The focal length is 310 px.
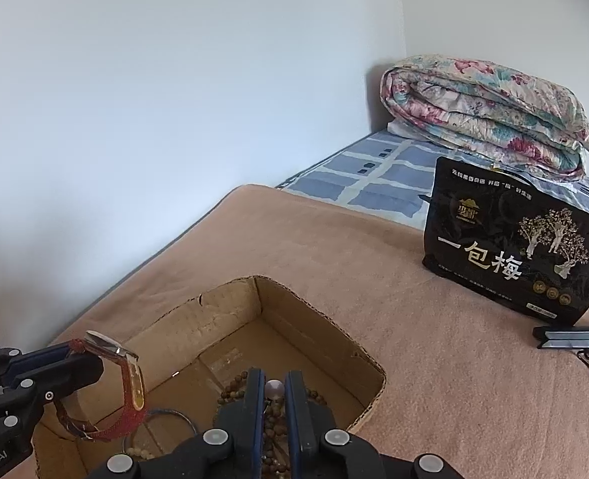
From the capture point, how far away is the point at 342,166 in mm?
748

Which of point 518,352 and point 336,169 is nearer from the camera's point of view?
point 518,352

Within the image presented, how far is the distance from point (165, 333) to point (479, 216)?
352 mm

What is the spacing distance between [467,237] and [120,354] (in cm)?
35.1

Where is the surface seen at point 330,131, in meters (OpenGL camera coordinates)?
(0.101, 0.298, -0.805)

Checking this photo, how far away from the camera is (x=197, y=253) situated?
1.416 ft

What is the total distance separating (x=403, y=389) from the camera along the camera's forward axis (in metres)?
0.242

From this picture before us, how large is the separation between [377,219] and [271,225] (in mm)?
165

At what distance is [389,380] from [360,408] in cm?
4.2

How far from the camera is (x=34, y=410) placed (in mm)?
82

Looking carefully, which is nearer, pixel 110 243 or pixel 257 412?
pixel 257 412

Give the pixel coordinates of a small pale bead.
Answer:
[274,388]

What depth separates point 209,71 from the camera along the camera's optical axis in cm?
44.2

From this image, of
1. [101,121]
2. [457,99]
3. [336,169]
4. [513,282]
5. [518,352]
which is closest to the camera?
[518,352]

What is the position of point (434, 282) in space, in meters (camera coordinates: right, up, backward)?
(0.177, -0.048, -0.359)

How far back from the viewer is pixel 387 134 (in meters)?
1.007

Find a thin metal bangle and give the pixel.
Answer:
[161,423]

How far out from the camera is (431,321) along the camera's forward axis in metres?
0.306

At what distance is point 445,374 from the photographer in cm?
25.0
